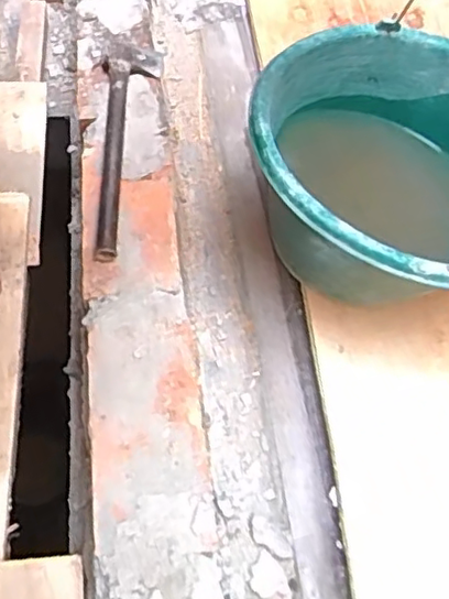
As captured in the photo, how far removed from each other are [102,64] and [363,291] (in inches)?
15.35

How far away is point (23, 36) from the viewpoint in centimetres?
92.1

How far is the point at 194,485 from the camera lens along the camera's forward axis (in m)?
0.592

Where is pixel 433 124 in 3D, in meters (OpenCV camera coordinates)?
(0.211, -0.185, 0.697)

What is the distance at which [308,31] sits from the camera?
2.808 feet

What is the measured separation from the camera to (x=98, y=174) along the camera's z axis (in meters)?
0.683

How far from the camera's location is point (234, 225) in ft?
2.570

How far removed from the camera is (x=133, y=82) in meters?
0.729

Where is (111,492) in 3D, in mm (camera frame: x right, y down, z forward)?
(-97, 150, 576)

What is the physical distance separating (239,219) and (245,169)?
72 millimetres

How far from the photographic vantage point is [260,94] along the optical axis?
56.4 cm

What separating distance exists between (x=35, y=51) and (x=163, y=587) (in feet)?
2.392

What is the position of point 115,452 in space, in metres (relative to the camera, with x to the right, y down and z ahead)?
(-0.096, 0.122, 0.587)

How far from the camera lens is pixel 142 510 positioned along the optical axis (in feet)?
1.887

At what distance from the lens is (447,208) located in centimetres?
69.9

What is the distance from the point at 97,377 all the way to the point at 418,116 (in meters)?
0.419
